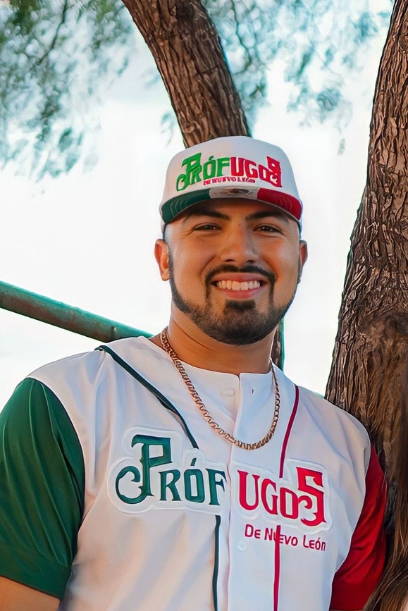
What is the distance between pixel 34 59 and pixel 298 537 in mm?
3093

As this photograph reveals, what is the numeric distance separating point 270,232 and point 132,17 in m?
1.32

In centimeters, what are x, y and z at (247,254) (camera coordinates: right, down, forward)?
(8, -8, 190)

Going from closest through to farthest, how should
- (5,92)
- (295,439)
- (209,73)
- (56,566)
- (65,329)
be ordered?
(56,566)
(295,439)
(65,329)
(209,73)
(5,92)

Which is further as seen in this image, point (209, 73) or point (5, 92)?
point (5, 92)

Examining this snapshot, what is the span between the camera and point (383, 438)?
2336mm

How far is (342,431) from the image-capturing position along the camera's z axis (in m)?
1.97

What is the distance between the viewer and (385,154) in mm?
2551

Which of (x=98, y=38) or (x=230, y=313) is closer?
(x=230, y=313)

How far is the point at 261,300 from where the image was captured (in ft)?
6.22

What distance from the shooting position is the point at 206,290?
1903 millimetres

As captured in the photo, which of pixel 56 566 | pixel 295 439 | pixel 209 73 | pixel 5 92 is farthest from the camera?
pixel 5 92

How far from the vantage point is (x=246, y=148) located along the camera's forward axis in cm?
197

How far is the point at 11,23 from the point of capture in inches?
171

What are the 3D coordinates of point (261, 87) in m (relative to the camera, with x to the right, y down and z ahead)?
(0.23, -0.85, 4.52)

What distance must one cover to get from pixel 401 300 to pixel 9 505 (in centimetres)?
117

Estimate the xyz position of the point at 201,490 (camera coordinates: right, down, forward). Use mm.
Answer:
(-4, 285, 1680)

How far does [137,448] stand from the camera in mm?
1683

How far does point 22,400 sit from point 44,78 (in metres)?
2.99

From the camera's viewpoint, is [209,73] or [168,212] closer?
[168,212]

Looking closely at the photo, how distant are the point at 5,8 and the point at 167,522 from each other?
3.08 meters

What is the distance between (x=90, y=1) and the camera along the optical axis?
4460 mm

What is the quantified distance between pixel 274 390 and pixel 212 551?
1.26 feet
